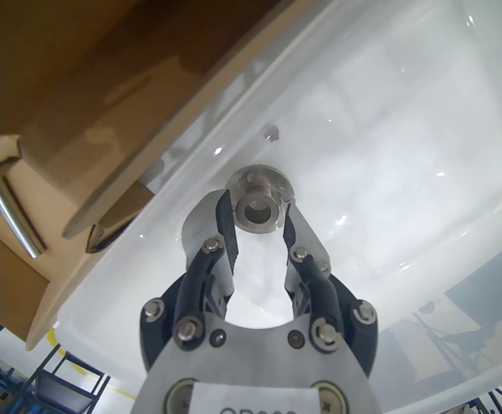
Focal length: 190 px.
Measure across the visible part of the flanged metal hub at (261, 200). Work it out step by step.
Real size ≈ 5.6 cm
Edge pixels: (253, 165), (270, 232)
Size in pixels = √((270 − 253)² + (232 − 165)²) = 69 px
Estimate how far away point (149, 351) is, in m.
0.061
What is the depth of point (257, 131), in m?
0.148
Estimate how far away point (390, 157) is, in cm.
15.2
